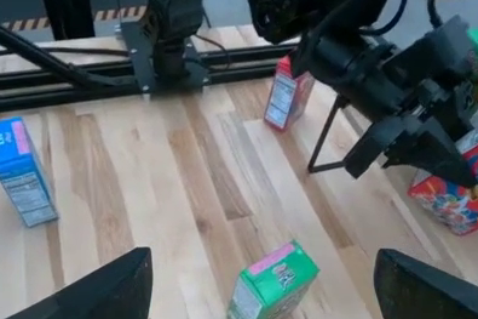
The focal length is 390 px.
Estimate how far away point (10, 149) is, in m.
0.43
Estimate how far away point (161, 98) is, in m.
0.69
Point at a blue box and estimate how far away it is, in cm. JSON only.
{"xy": [13, 159], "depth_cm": 42.6}
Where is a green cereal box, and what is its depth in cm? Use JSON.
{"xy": [275, 282], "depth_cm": 37.5}
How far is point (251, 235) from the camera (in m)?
0.55
